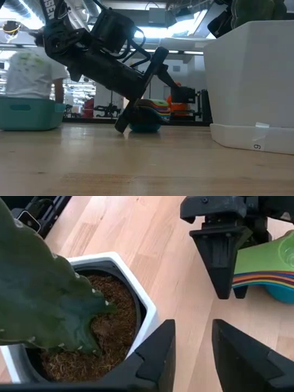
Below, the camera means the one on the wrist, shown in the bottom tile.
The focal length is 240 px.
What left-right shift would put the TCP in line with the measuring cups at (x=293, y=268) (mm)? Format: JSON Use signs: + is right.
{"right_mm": 126}
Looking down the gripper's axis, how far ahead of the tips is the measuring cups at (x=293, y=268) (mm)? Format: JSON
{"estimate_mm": 169}
